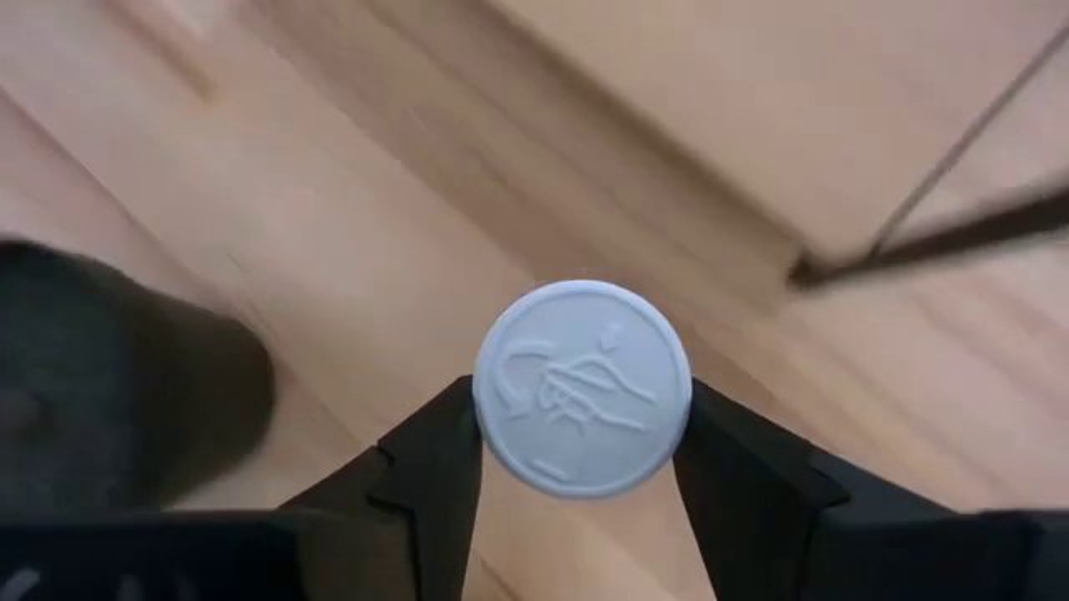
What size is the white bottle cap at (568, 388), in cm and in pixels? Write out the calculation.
Real span ~ 3.8 cm
Edges: (473, 388), (690, 388)
Span in the image = 690 - 473 = 217 px
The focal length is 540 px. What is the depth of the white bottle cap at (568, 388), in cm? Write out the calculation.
Distance from the camera = focal length * real span / span in the image = 540 * 3.8 / 217 = 9.5 cm
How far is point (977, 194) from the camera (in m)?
0.223
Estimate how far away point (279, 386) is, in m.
0.264
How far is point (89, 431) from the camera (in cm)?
18.2
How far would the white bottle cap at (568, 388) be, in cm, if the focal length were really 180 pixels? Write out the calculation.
Distance from the camera = focal length * real span / span in the image = 180 * 3.8 / 217 = 3.2 cm
